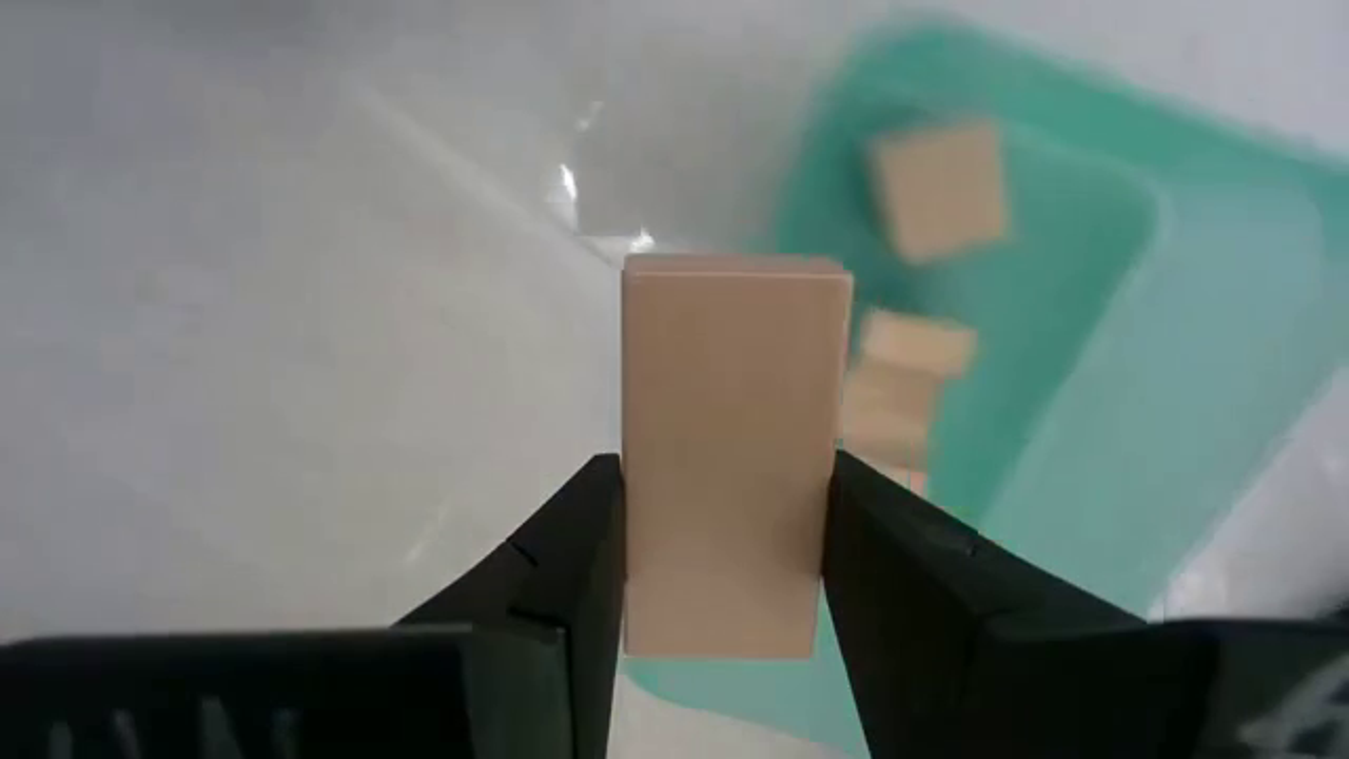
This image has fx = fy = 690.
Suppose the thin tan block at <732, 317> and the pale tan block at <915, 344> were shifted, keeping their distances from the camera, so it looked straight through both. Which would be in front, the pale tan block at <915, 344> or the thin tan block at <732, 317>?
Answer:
the thin tan block
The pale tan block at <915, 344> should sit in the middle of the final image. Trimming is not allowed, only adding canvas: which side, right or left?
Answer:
right
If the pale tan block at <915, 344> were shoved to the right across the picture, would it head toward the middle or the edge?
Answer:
the edge
